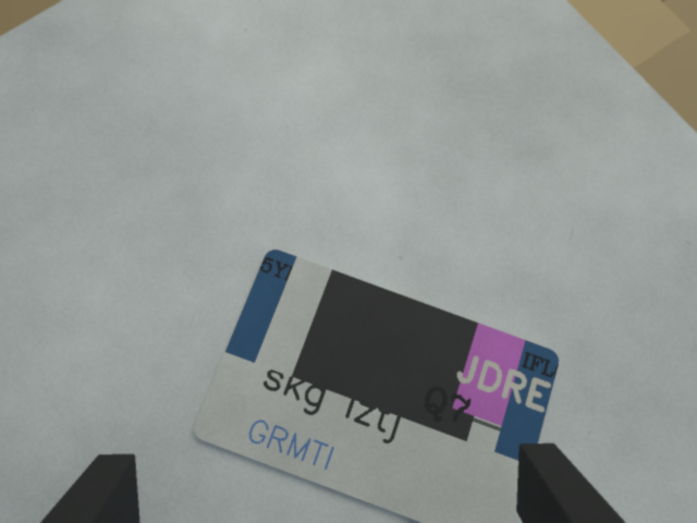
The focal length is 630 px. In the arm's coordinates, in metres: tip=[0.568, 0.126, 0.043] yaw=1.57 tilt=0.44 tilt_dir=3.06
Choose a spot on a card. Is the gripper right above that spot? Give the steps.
Card: pixel (378, 394)
Spot straight below the gripper: (325, 474)
Gap right in the image ≈ 0.015 m
Gap up in the image ≈ 0.019 m
Image right, in the arm's axes = (cos(yaw), sin(yaw)) = (cos(1.57), sin(1.57)) = (0.001, 1.000)
Image up, in the arm's axes = (-sin(yaw), cos(yaw)) = (-1.000, 0.001)
Move = gap right × image right + gap up × image up = 0.015 × (0.001, 1.000) + 0.019 × (-1.000, 0.001) = (-0.019, 0.015) m
Goal = tip + move = (0.568, 0.126) + (-0.019, 0.015) = (0.549, 0.141) m
Length of the move = √((-0.019)² + 0.015²) = 0.024 m
Lined up (within 0.02 m)? 0.024 ≥ 0.02, so no
